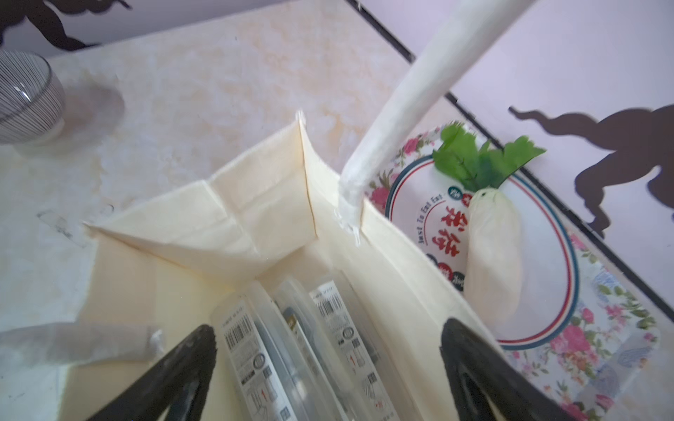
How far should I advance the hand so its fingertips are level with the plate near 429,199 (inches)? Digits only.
7.6
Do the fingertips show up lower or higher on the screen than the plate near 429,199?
Lower.
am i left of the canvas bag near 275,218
No.
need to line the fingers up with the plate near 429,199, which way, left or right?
right
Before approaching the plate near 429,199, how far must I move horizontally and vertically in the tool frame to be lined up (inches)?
4.7 to the right, then 1.4 down
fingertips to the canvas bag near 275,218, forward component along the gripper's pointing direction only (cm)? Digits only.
9.0
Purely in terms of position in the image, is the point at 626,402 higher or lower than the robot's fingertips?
Lower.
